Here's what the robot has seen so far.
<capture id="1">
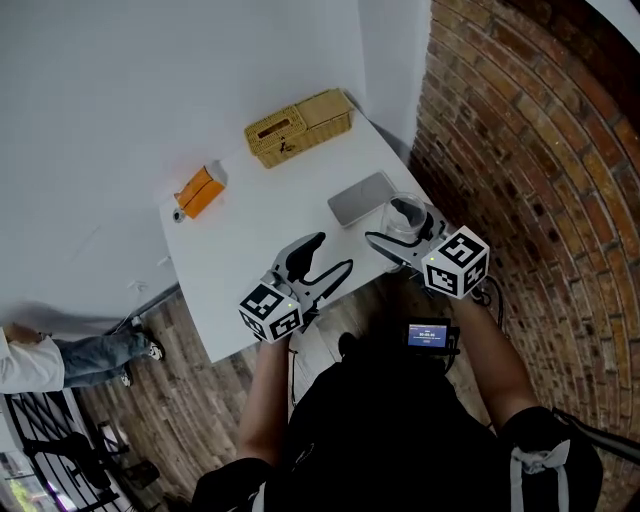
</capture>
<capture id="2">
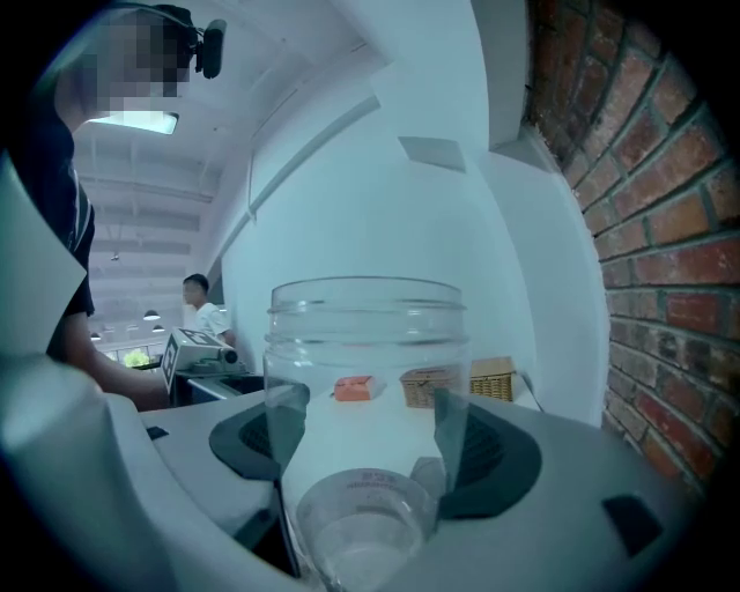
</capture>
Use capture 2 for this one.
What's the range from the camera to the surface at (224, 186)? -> 66.4 inches
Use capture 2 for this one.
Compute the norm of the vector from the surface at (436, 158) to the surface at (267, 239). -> 45.3 inches
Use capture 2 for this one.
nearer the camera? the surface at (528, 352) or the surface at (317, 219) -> the surface at (528, 352)
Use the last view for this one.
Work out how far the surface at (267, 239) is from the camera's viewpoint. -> 43.8 inches
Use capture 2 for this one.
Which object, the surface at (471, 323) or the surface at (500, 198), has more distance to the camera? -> the surface at (471, 323)
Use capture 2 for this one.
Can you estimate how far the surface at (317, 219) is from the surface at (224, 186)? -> 84.9 inches
